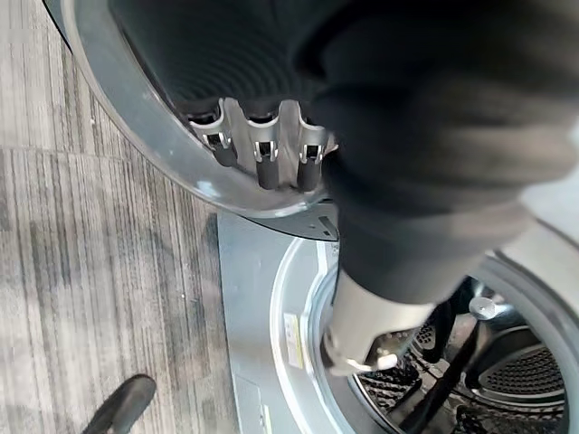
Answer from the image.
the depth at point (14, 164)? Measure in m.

0.401 meters

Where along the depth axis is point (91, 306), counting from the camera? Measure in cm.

45.6 centimeters

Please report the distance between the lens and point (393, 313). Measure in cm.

9.4 centimeters

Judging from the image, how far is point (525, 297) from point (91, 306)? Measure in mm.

581 millimeters

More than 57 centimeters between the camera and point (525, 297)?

no

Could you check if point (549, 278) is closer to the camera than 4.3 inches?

no

